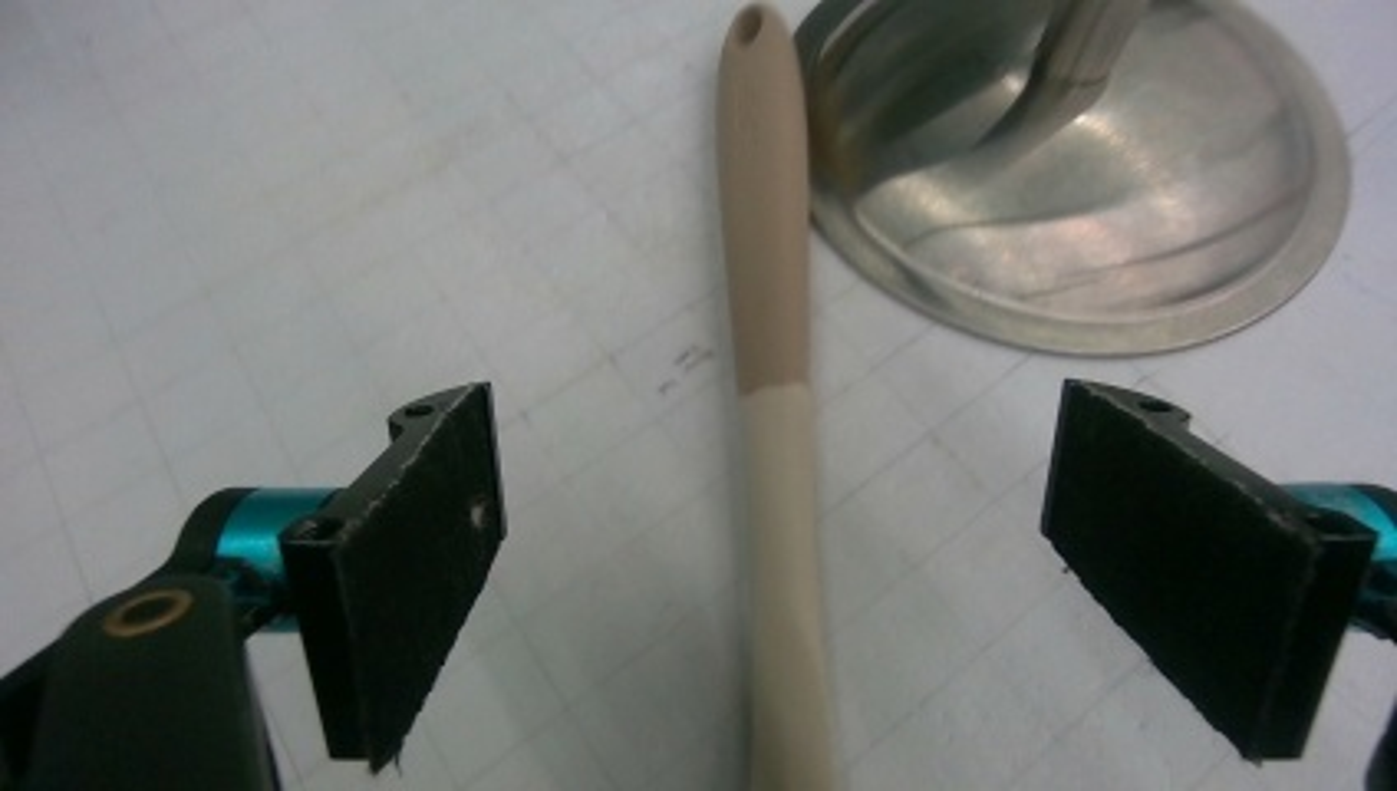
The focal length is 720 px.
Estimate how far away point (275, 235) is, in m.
0.189
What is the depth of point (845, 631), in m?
0.139
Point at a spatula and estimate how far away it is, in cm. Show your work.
Location: (782, 479)
Endpoints: (739, 399), (815, 396)
Size in pixels = √((815 − 739)² + (399 − 396)²) = 76 px
True size ≈ 1.6 cm
Distance = focal length × true size / size in pixels = 720 × 1.6 / 76 = 15.2 cm
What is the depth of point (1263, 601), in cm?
6.4
